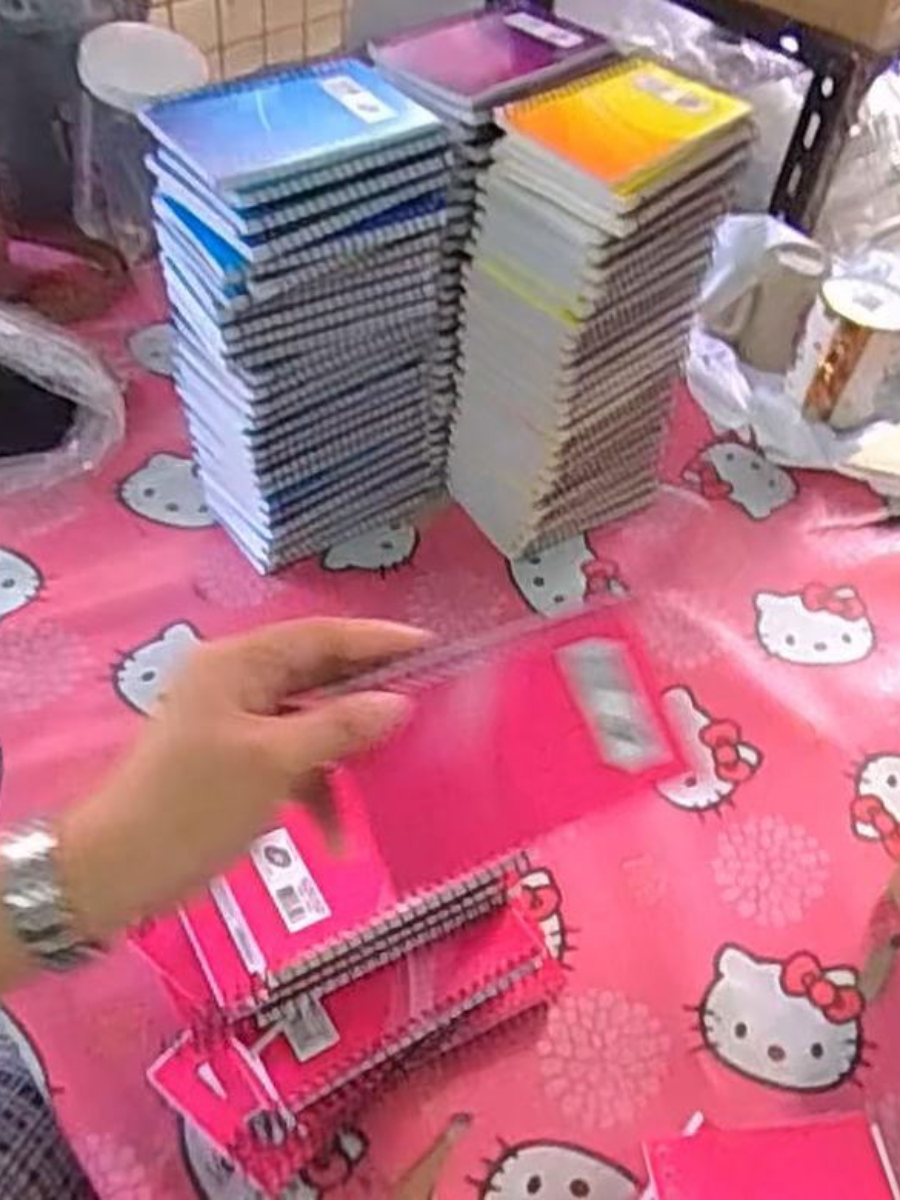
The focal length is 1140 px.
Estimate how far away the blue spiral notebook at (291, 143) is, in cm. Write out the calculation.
Opposite edges: (142, 116), (440, 131)
Real span ≈ 16.0 cm
Span in pixels = sqrt((440 - 142)^2 + (131 - 116)^2) = 298 px
Distance = focal length * real span / span in pixels = 1140 * 16.0 / 298 = 61.2 cm
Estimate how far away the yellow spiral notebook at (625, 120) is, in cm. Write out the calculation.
Opposite edges: (501, 123), (750, 107)
Real span ≈ 14.0 cm
Span in pixels = sqrt((750 - 501)^2 + (123 - 107)^2) = 250 px
Distance = focal length * real span / span in pixels = 1140 * 14.0 / 250 = 63.8 cm
